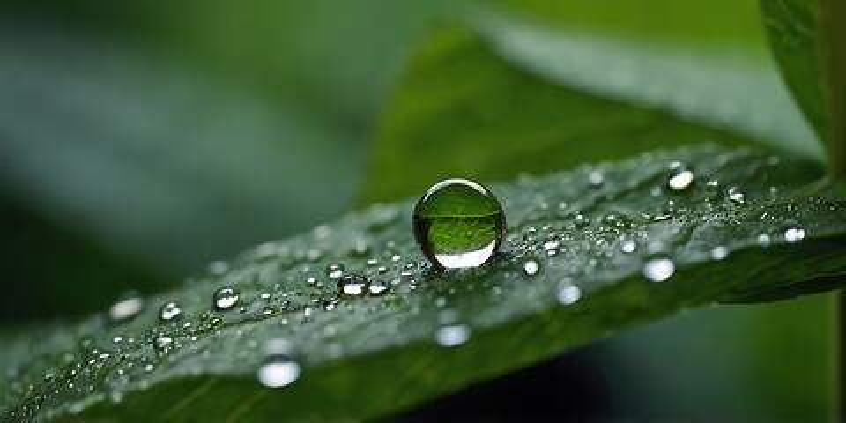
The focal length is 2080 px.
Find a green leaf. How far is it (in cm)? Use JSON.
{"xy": [563, 104], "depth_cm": 15.0}
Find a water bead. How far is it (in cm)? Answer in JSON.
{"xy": [459, 224], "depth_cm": 10.1}
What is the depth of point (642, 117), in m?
0.143
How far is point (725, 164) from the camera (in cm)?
11.1
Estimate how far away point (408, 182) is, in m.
0.155
